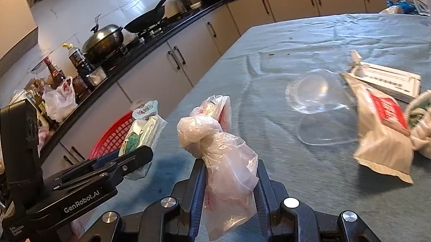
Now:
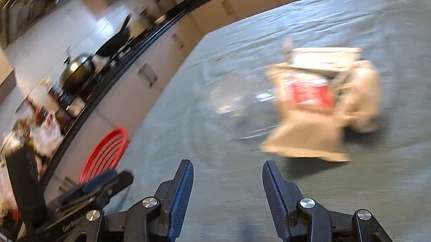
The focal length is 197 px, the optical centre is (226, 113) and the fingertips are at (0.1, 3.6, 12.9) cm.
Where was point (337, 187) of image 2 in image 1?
[401, 206]
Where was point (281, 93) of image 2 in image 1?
[366, 105]
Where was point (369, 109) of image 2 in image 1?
out of view
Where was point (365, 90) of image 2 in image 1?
out of view
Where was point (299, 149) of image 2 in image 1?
[380, 165]
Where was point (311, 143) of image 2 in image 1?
[391, 161]
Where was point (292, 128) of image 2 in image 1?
[380, 144]
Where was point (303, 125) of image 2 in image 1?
[388, 142]
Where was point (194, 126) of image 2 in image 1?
[246, 120]
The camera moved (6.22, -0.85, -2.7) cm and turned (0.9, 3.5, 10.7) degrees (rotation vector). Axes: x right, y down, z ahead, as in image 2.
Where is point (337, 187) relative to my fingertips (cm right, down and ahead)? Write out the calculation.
Same point in image 1: (401, 206)
Lens distortion: too large to triangulate
Depth ≈ 13.4 cm
Right of the camera ≈ 9.0 cm
Down from the camera ≈ 6.1 cm
From the fingertips = (right, down, depth) - fingertips = (9.0, 6.1, 13.4) - (0.1, 3.6, 12.9) = (8.9, 2.5, 0.5) cm
Between the fingers? no
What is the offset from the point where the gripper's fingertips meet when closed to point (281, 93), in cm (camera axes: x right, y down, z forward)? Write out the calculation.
Same point in image 1: (366, 105)
Lens distortion: too large to triangulate
Depth ≈ 17.9 cm
Right of the camera = (x - centre x) · depth / focal length = (281 - 226) · 17.9 / 197 = 5.0 cm
Down from the camera = (y - centre y) · depth / focal length = (93 - 113) · 17.9 / 197 = -1.8 cm
From the fingertips = (right, down, depth) - fingertips = (5.0, -1.8, 17.9) - (0.1, 3.6, 12.9) = (4.9, -5.4, 5.0) cm
Between the fingers? no
